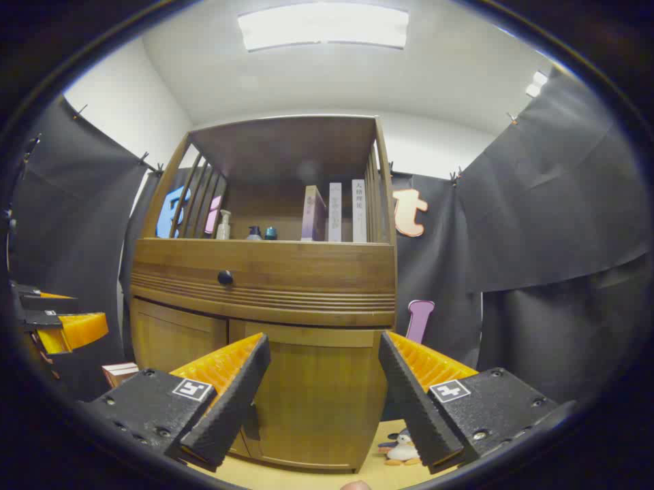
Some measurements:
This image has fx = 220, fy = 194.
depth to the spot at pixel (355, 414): 10.7 in
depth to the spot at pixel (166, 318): 12.4 in
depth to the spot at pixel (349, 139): 23.2 in
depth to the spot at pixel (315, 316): 12.5 in
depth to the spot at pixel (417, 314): 34.6 in
